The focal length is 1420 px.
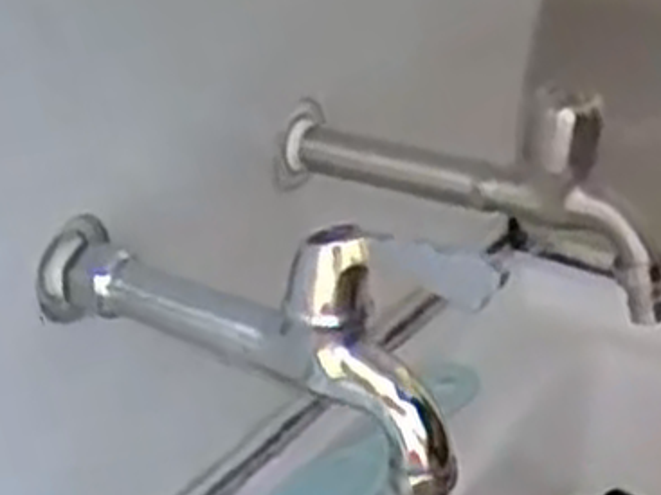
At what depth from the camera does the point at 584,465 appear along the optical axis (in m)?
0.831

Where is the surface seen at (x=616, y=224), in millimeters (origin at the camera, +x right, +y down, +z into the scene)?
(113, -9, 567)

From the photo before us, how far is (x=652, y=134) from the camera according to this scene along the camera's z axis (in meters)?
1.127

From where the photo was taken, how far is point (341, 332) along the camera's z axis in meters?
0.445

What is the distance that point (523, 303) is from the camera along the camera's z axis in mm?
850

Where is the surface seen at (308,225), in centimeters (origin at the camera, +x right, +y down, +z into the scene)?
(-1.0, -0.9, 65.3)

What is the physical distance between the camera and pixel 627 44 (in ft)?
3.546

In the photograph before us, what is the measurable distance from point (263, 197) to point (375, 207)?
5.9 cm

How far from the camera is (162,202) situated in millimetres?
609

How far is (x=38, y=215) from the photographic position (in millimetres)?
774

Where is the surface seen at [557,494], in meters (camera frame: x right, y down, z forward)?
(0.136, 0.148, 0.839)

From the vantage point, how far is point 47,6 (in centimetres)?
61.1

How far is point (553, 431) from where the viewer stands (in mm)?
821
